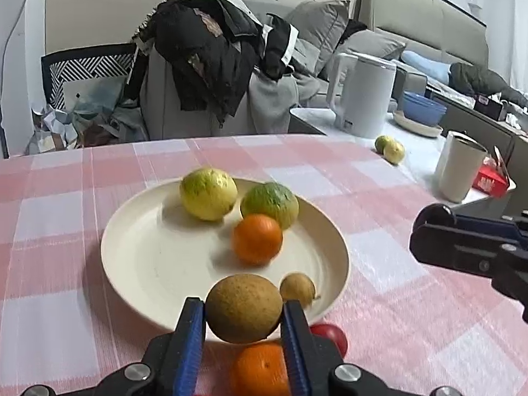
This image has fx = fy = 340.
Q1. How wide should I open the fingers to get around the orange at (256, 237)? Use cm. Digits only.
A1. 4.1

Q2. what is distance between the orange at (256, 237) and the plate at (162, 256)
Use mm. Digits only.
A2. 80

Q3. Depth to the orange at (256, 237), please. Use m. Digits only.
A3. 0.258

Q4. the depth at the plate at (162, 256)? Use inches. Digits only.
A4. 10.7

